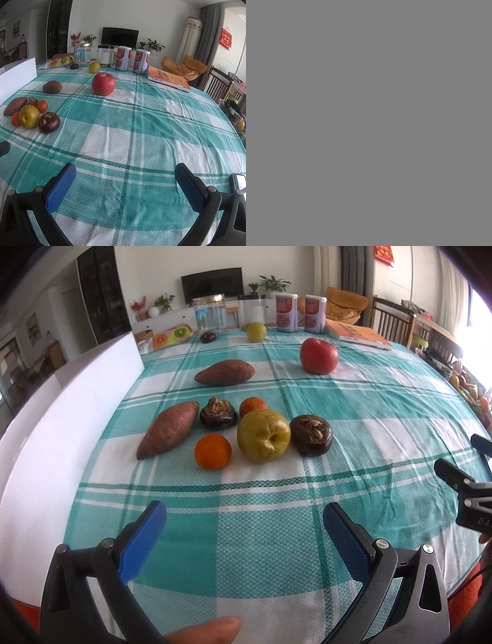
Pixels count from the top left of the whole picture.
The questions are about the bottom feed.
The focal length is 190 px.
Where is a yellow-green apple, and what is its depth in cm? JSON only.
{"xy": [264, 436], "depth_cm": 15.4}
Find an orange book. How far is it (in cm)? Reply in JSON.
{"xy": [356, 332], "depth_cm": 42.1}
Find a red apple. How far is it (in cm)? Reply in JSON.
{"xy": [318, 356], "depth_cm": 25.4}
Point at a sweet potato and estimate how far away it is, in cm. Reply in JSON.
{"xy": [168, 429], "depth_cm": 18.3}
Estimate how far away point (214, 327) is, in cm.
45.5
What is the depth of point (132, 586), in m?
0.11
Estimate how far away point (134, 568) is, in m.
0.06
